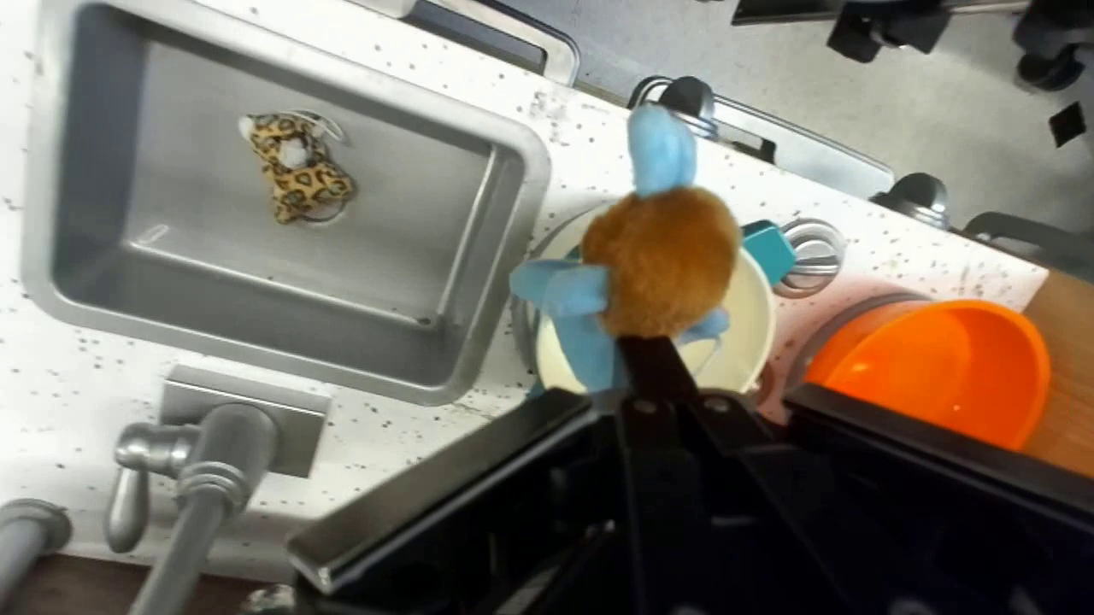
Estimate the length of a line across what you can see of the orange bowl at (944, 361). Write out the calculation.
True size: about 13.2 cm
Edges: (846, 324), (1046, 392)
Size in the image = sqrt((1046 - 846)^2 + (392 - 324)^2) = 211 px
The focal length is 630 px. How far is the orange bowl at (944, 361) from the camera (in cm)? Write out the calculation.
Distance = focal length * true size / size in the image = 630 * 13.2 / 211 = 39.4 cm
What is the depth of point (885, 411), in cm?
12.7
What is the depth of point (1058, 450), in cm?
39.9
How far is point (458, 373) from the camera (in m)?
0.394
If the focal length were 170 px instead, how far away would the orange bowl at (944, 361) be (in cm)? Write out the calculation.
Distance = focal length * true size / size in the image = 170 * 13.2 / 211 = 10.6 cm
